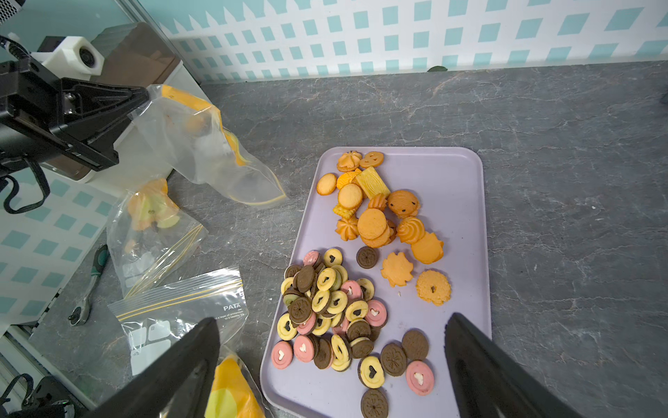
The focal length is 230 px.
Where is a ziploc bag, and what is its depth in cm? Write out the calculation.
Pixel: (154, 235)
Edges: (117, 205), (171, 271)
Size in pixels = √((171 − 117)² + (271 − 205)²) = 85 px
Real size ≈ 16.6 cm
Depth = focal length × real size / size in pixels = 230 × 16.6 / 85 = 44.9 cm
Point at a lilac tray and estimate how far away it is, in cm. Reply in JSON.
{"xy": [439, 173], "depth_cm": 38.3}
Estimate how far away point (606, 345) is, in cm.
24.6
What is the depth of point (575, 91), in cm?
38.4
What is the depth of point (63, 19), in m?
0.513
